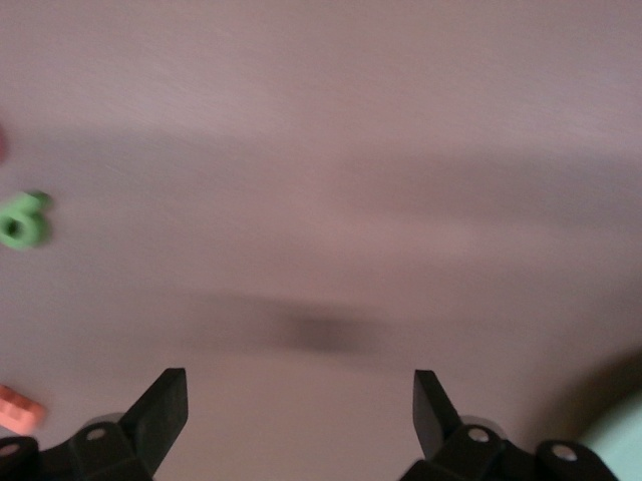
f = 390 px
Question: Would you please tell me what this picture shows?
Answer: The picture shows a mostly bare pinkish surface seen past two black gripper fingers, with a few small colourful objects at the left and part of a pale green rounded object at the lower right.

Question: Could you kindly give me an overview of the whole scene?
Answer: A slightly blurry view looks onto a largely empty pinkish surface, with two dark gripper fingers reaching in from the bottom. Along the left edge are a green piece shaped like a 6 or a letter b, an orange-red block-like piece, and a sliver of something reddish. A pale green rounded object is partly visible in the lower right corner.

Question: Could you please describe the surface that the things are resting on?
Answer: They are resting on a smooth, pinkish-beige surface with a soft sheen and some blurry shadows.

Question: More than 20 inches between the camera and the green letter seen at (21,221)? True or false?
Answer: false

